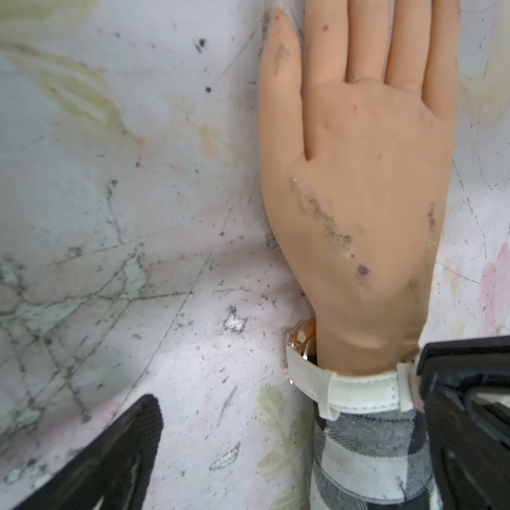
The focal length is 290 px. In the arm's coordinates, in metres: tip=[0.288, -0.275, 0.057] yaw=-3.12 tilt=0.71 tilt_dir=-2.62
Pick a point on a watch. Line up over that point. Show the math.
Watch: at (381, 392)
Where the gripper would land: (236, 357)
Offset right in the picture ≈ 0.041 m
Offset up in the picture ≈ -0.007 m
Picture right, in the arm's axes = (cos(yaw), sin(yaw)) = (cos(-3.12), sin(-3.12)) = (-1.000, -0.022)
Picture up, in the arm's axes = (-sin(yaw), cos(yaw)) = (0.022, -1.000)
Move = offset right * picture right + offset up * picture up = 0.041 * (-1.000, -0.022) + (-0.007) * (0.022, -1.000) = (-0.041, 0.006) m
Target = tip + move = (0.288, -0.275) + (-0.041, 0.006) = (0.247, -0.269) m
Distance to move = sqrt((-0.041)^2 + 0.006^2) = 0.041 m
Lined up to begin with (within 0.02 m)? 0.041 >= 0.02, so no
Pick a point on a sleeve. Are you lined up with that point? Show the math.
Sleeve: at (372, 471)
Where the gripper would land: (236, 357)
Offset right in the picture ≈ 0.041 m
Offset up in the picture ≈ -0.044 m
Picture right, in the arm's axes = (cos(yaw), sin(yaw)) = (cos(-3.12), sin(-3.12)) = (-1.000, -0.022)
Picture up, in the arm's axes = (-sin(yaw), cos(yaw)) = (0.022, -1.000)
Move = offset right * picture right + offset up * picture up = 0.041 * (-1.000, -0.022) + (-0.044) * (0.022, -1.000) = (-0.042, 0.043) m
Target = tip + move = (0.288, -0.275) + (-0.042, 0.043) = (0.246, -0.232) m
Distance to move = sqrt((-0.042)^2 + 0.043^2) = 0.060 m
Lined up (within 0.02 m)? 0.060 >= 0.02, so no
